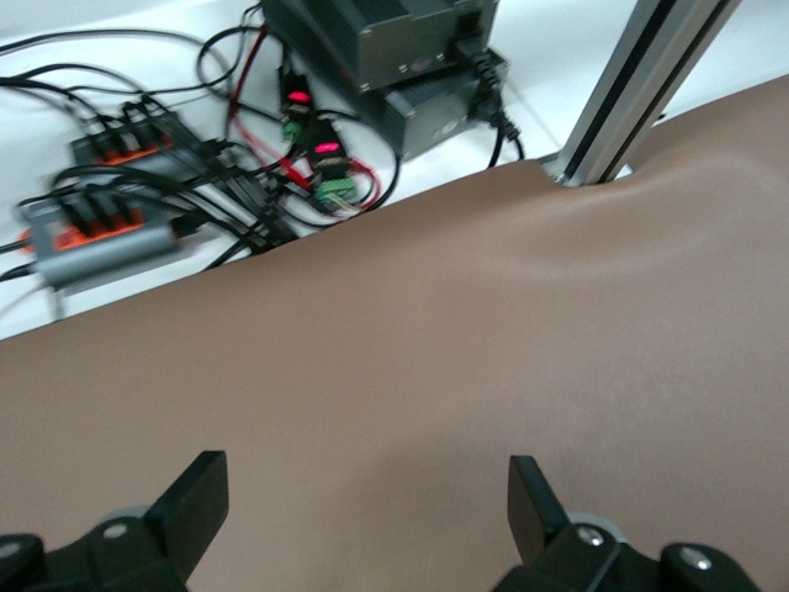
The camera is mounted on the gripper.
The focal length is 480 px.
Prompt: Which way and how far, horizontally and vertically, to line the fingers up with the aluminium post? Round it. Tell me briefly.
Response: Just 17 cm right and 19 cm up.

Prompt: fingertips to the aluminium post, forward component along the tool axis only? Round it. Tell me briefly.
Response: 17 cm in the pointing direction.

